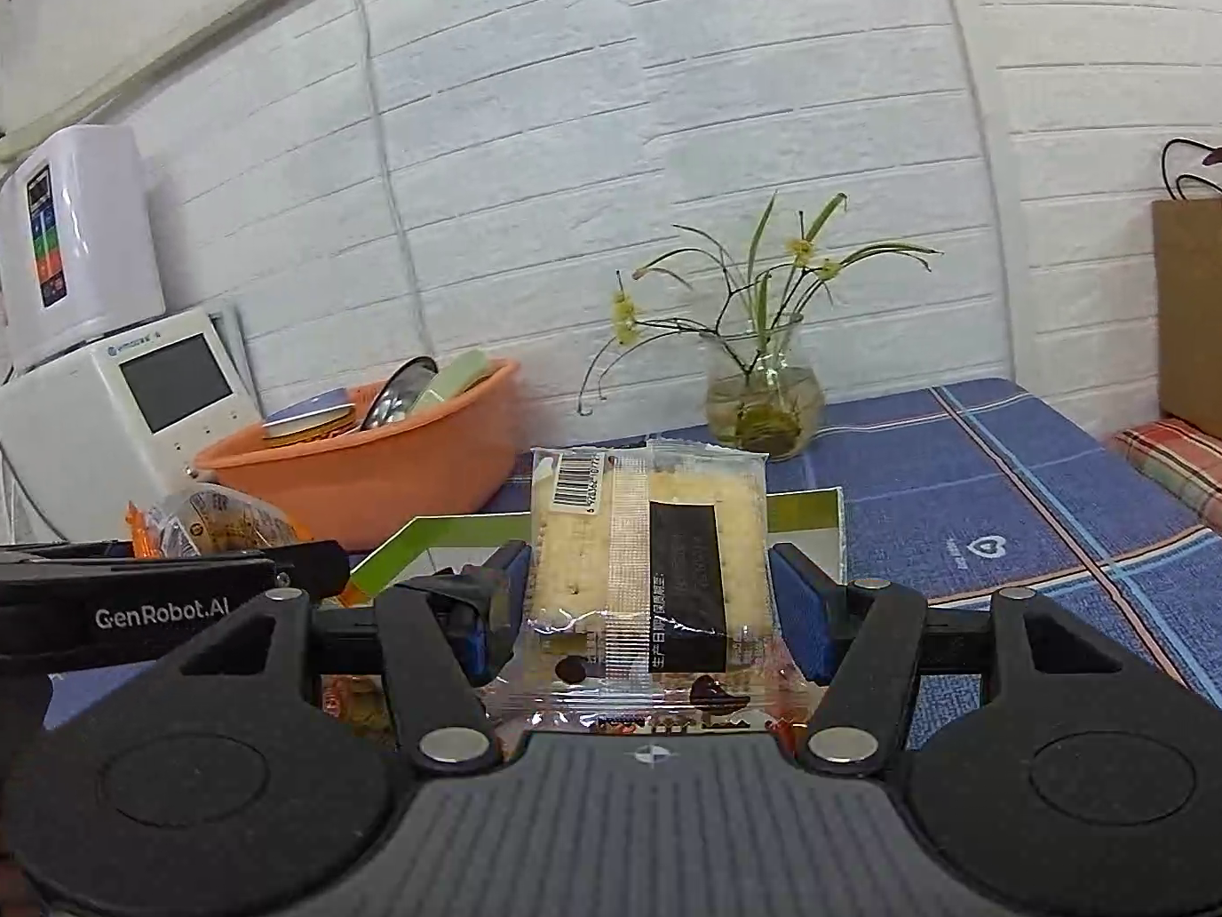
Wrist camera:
Prompt: How wide does the hand have to open to take the vase? (Unit: centimetres)
Response: 10.7 centimeters.

Prompt: Please estimate how far the vase at (762, 395) lies from the white appliance at (100, 427). (Unit: centimetres)
Response: 76.1 centimeters.

Prompt: What's the z-distance of the white appliance at (100, 427) from the camera? (Unit: centimetres)
Response: 58.7 centimeters.

